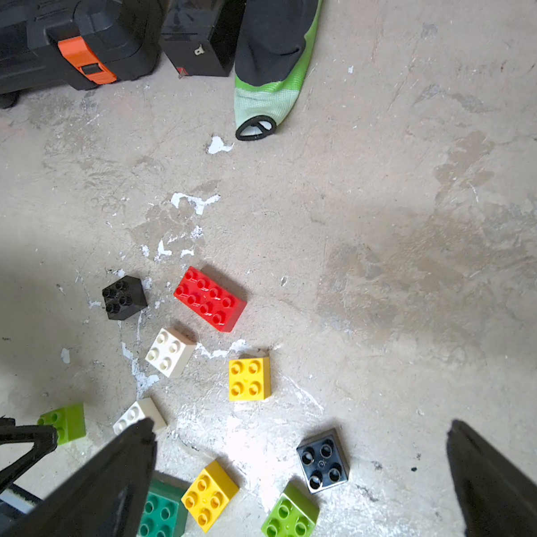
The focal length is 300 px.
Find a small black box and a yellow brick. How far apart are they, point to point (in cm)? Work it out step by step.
Small black box: at (199, 34), depth ~ 32.0 cm
Yellow brick: at (214, 489), depth ~ 24.8 cm
Difference in the image plane ~ 40.1 cm
Depth difference = 32.0 - 24.8 = 7.2 cm
Straight-line distance = sqrt(difference in the image plane**2 + depth difference**2) = sqrt(40.1**2 + 7.2**2) = 40.7 cm
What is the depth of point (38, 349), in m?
0.341
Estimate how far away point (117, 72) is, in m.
0.376
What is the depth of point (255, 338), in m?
0.286
